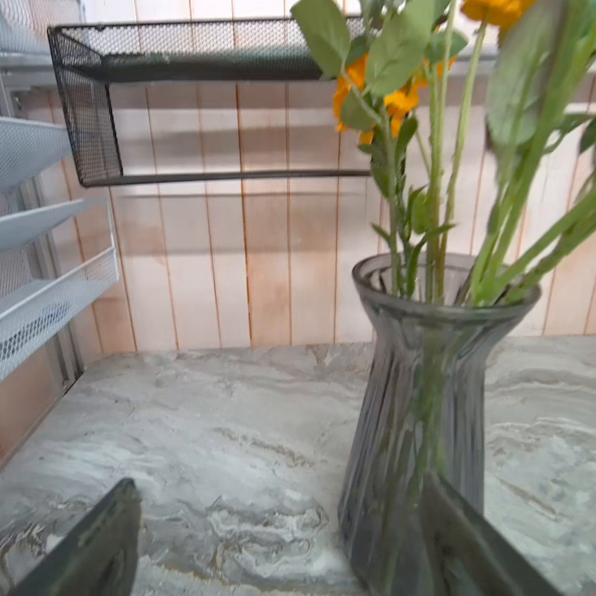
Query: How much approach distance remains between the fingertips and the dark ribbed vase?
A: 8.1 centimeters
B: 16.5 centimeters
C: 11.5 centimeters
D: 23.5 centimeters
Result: A
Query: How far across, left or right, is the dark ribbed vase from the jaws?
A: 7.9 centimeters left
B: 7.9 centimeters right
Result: B
